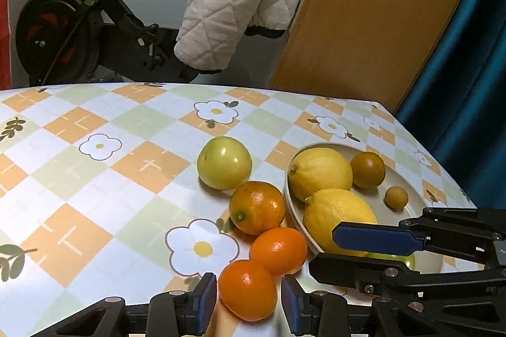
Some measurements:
Prompt: Is the green apple seen at <225, 162> small enough across to fit a 1.8 centimeters opening? (yes/no)
Response: No.

Prompt: Measure the width of the small orange seen at <246, 288> from the image. Round it.
Response: 4 centimeters.

Prompt: For a 9.7 centimeters opening, is the tangerine seen at <257, 207> narrow enough? (yes/no)
Response: Yes.

Prompt: How far into the scene is the small orange seen at <246, 288>, counting from the camera? Round it.
Response: 17 centimeters.

